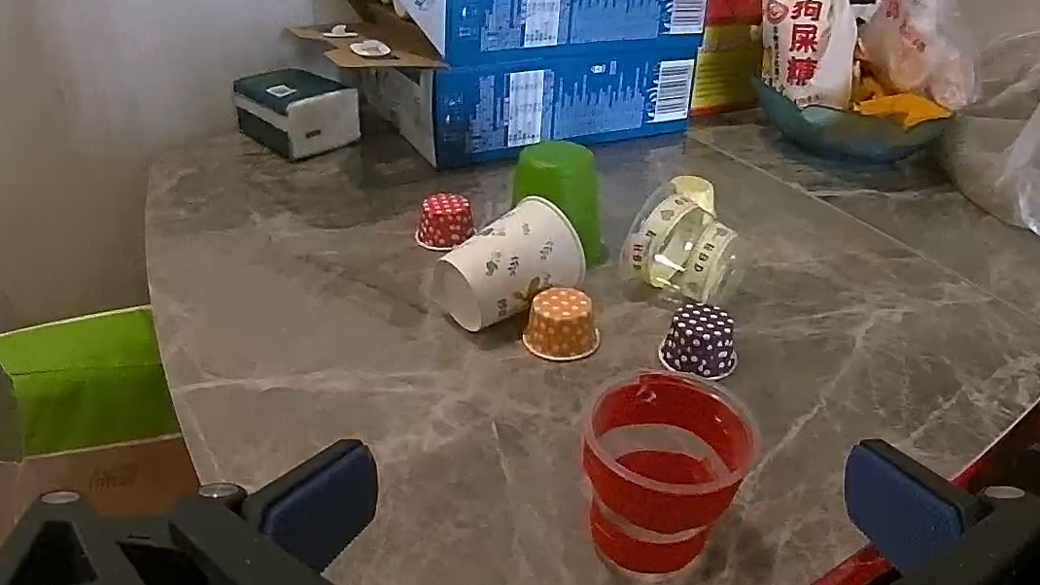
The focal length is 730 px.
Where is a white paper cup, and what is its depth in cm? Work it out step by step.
Position in the image: (508, 272)
Opposite edges: (434, 300), (573, 230)
Size in pixels = √((573 − 434)² + (300 − 230)²) = 156 px
Physical size ≈ 10.0 cm
Depth = focal length × physical size ÷ size in pixels = 730 × 10.0 ÷ 156 = 46.8 cm
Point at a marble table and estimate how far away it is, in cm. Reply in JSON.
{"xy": [853, 369], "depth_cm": 45.3}
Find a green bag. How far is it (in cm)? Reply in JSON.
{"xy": [66, 379], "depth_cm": 40.1}
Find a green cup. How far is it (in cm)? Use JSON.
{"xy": [562, 192], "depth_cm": 50.4}
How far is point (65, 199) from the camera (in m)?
0.65
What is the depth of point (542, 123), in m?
0.71
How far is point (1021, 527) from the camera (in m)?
0.08
